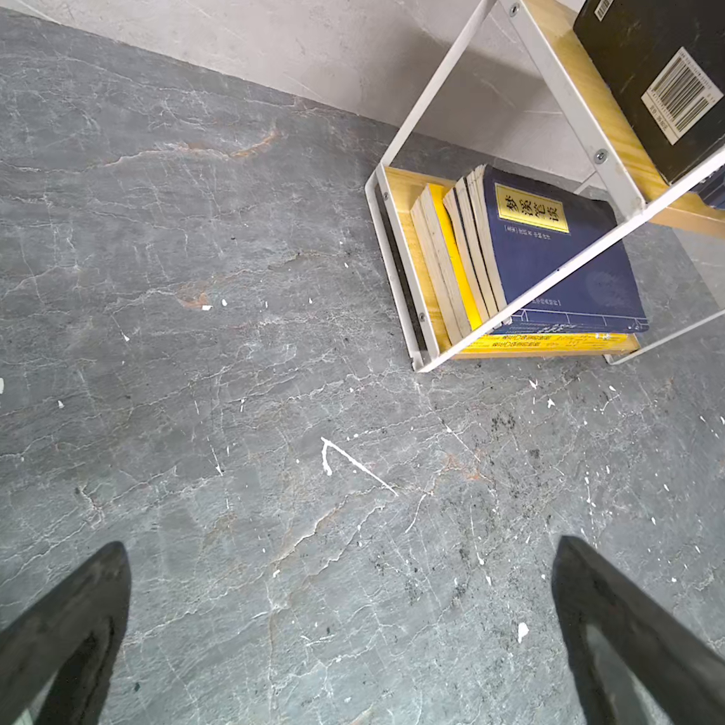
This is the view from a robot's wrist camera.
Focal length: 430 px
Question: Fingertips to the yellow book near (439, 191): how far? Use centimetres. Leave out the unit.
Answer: 35.6

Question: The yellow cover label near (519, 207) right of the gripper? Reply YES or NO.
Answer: YES

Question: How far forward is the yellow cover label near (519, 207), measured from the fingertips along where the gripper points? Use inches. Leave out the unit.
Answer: 12.3

